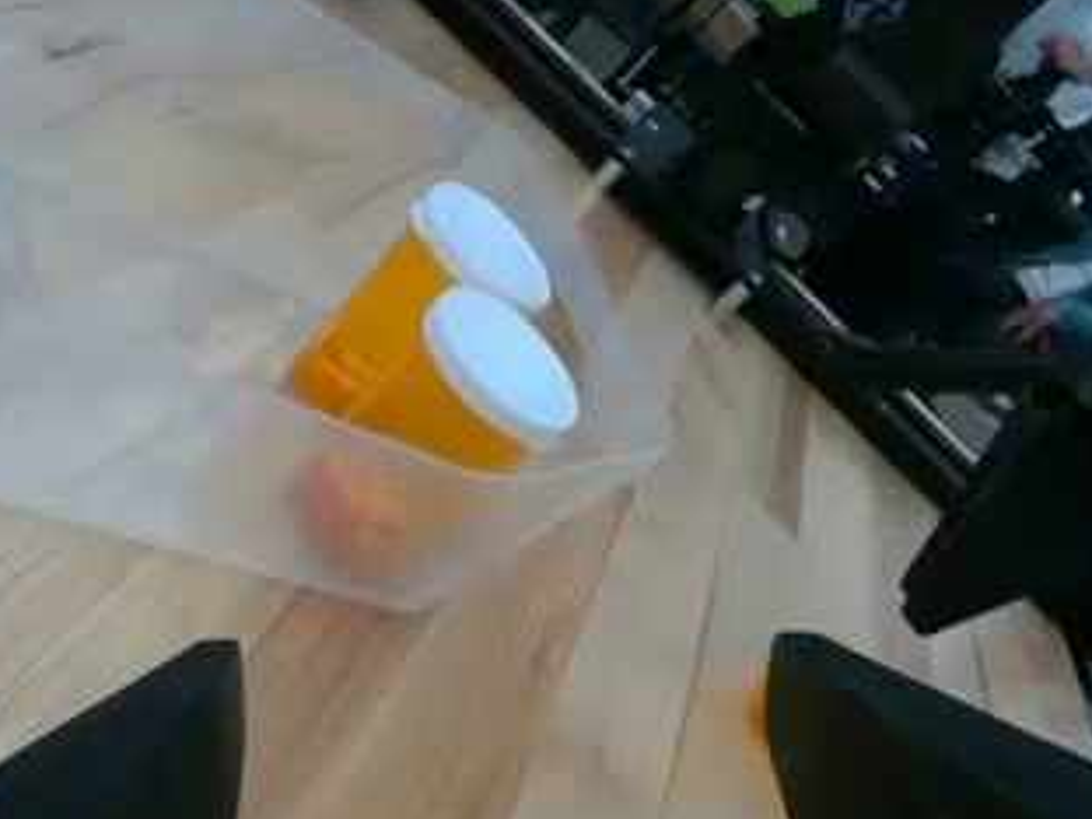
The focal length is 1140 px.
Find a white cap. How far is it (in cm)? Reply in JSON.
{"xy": [495, 358], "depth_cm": 27.2}
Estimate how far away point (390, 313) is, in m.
0.307
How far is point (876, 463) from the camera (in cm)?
69.9
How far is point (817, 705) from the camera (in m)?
0.094
